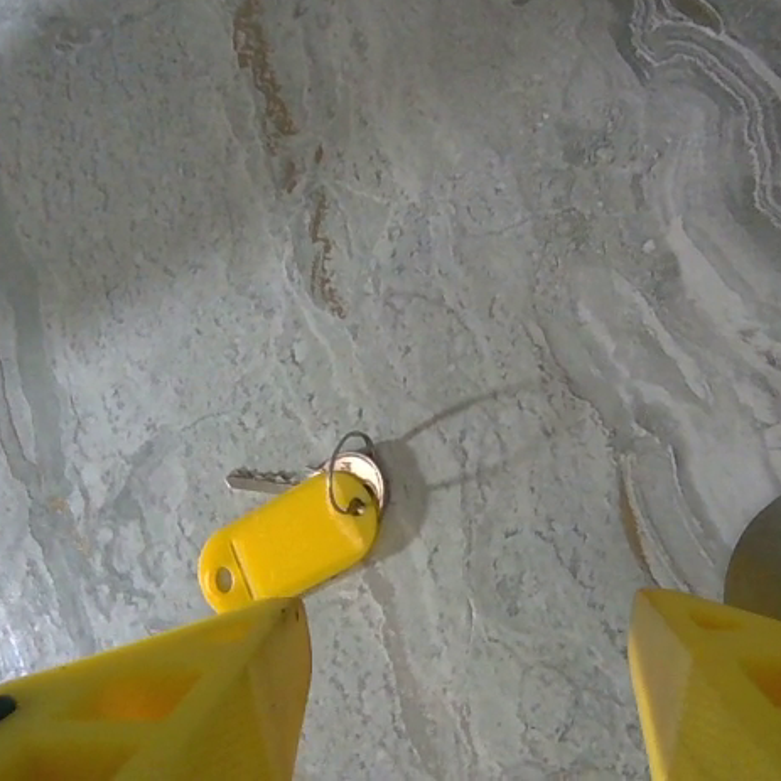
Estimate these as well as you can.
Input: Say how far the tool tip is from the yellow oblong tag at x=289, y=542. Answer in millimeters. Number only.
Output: 69
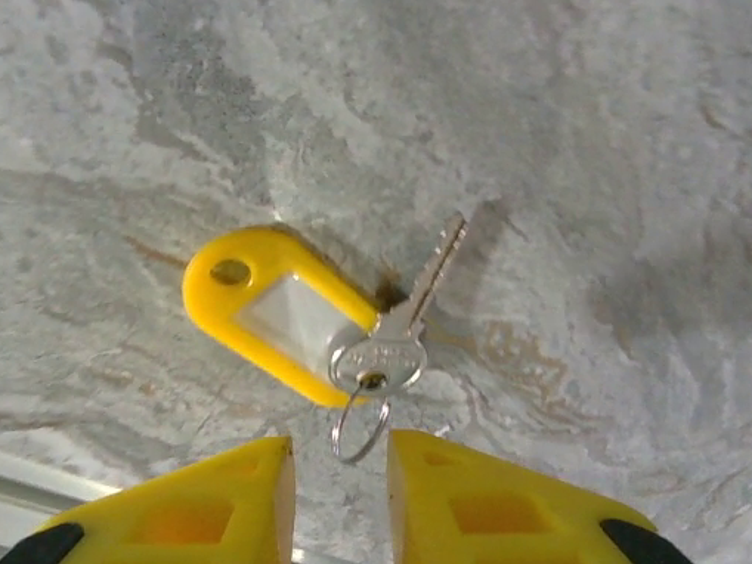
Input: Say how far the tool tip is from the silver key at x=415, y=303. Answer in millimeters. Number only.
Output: 29
